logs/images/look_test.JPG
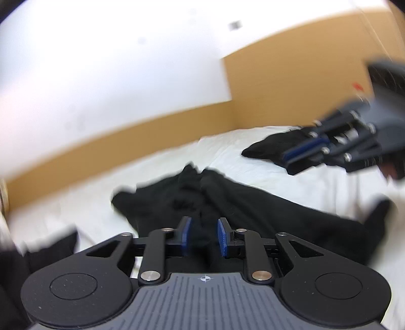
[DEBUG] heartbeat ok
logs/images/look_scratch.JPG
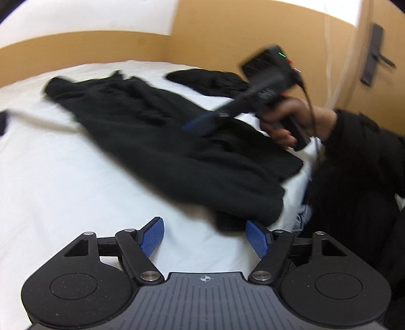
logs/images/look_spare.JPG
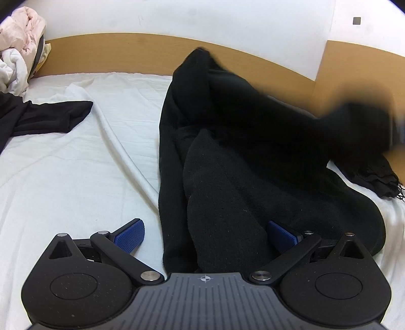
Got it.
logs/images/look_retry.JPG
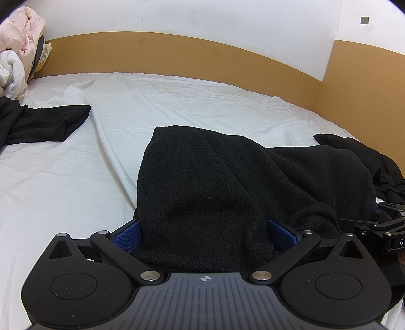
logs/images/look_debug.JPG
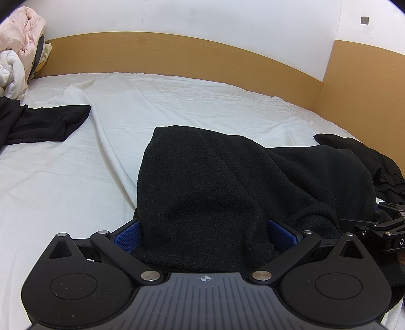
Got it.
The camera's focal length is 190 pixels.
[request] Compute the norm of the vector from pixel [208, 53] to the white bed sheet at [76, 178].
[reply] 32.5 in
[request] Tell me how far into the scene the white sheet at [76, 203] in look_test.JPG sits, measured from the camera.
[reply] 22.4 in
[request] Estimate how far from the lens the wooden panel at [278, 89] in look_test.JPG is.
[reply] 35.2 in
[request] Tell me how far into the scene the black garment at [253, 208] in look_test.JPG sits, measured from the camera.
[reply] 11.3 in
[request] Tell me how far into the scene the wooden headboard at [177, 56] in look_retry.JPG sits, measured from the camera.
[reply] 29.6 in
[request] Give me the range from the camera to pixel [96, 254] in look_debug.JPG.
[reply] 3.1 in
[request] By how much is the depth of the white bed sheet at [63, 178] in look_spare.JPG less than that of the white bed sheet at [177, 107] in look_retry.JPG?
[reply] 11.1 in
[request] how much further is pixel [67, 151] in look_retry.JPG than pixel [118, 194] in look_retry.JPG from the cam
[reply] 1.3 in
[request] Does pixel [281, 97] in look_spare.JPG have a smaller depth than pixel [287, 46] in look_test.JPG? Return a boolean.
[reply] false
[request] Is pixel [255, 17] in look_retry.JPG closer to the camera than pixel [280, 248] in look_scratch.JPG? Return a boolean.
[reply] false
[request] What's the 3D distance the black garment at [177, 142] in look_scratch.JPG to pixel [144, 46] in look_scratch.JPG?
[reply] 45.5 in
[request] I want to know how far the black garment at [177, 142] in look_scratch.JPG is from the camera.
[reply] 9.1 in
